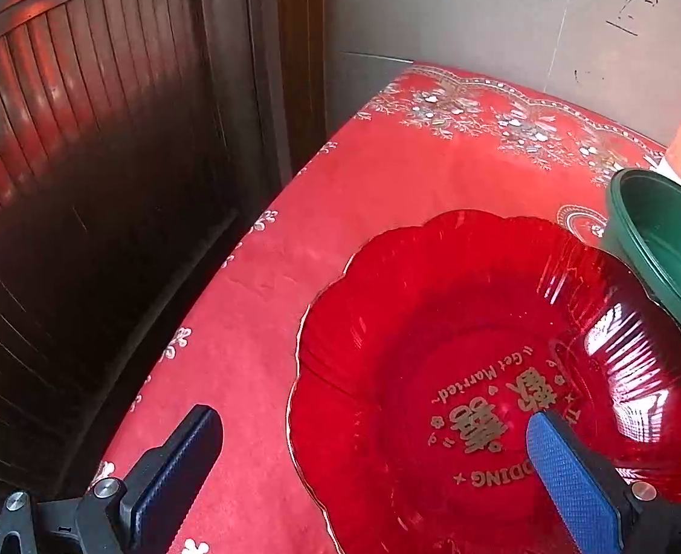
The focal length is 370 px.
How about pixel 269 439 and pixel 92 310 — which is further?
pixel 92 310

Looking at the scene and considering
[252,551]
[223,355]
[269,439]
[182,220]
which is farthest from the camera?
[182,220]

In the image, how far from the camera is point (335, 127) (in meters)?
0.682

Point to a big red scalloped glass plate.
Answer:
[440,339]

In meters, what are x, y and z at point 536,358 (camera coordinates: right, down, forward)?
(0.109, 0.044, 0.184)

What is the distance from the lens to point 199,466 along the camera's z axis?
3.57 inches

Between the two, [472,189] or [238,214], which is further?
[238,214]

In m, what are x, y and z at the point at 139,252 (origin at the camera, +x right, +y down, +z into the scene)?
(-0.252, -0.035, 0.418)

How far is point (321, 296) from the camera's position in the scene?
0.516 feet

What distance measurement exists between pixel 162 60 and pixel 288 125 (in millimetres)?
289

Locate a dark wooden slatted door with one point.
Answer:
[47,188]

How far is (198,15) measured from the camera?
35.3cm

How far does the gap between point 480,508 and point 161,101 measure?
47.9 centimetres

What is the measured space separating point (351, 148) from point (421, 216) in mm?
105

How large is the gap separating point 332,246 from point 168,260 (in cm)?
32.6

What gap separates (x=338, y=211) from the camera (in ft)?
0.870

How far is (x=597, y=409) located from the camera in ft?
0.526

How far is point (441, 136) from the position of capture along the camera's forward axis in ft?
1.120

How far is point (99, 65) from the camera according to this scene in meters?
0.268
